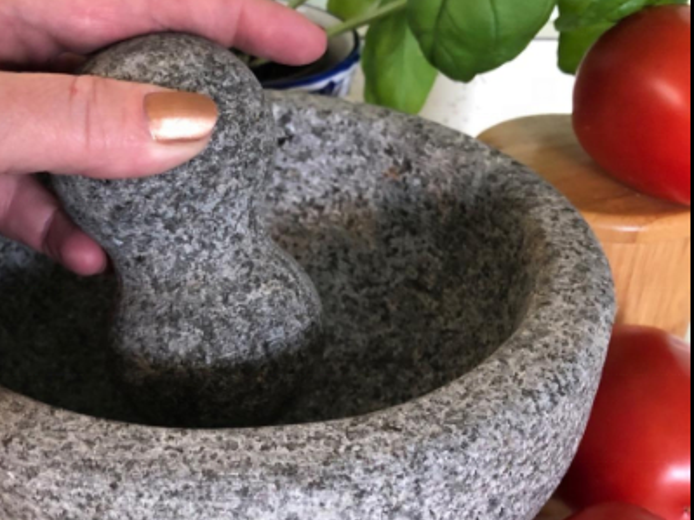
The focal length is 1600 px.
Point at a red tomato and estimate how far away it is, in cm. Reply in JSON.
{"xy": [639, 430], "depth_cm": 42.0}
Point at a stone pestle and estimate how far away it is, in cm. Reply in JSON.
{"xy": [202, 254], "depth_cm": 37.4}
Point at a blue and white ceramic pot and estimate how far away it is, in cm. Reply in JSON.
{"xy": [322, 70], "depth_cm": 51.2}
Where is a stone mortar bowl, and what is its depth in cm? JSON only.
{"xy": [261, 500], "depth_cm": 30.7}
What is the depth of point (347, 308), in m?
0.431
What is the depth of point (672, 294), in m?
0.501
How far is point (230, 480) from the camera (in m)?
0.308
